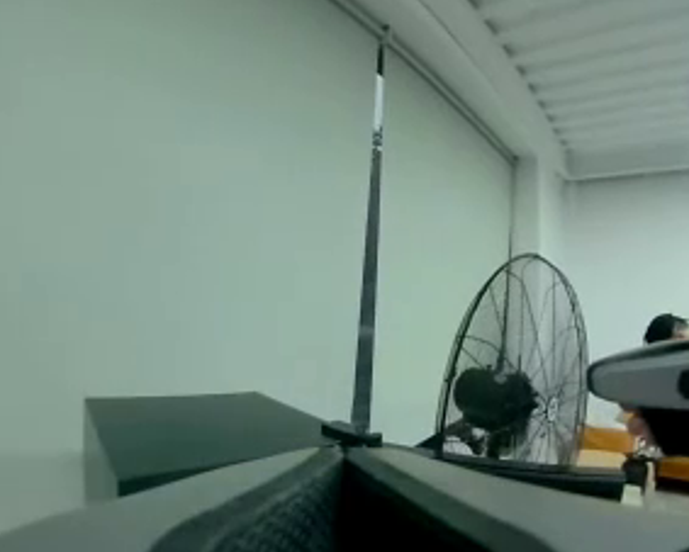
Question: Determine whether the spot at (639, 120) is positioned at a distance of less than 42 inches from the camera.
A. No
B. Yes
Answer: A

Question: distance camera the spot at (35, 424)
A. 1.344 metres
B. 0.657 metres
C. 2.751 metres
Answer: B

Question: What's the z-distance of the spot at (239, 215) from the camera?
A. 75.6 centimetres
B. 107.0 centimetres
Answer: B

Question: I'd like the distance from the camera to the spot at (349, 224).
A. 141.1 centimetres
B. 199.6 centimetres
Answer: A

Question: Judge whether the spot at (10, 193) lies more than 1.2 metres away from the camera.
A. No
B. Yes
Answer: A

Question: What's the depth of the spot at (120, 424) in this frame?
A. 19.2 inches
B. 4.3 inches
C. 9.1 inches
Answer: A

